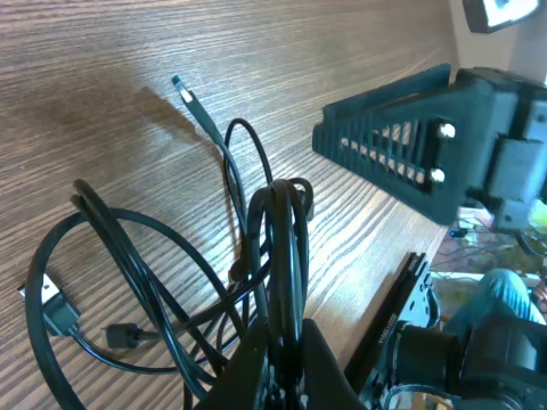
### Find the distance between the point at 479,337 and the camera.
Depth: 33.0cm.

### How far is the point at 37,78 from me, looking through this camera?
It's about 17.6cm away.

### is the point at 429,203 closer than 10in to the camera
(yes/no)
Yes

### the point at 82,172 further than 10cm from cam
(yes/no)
Yes

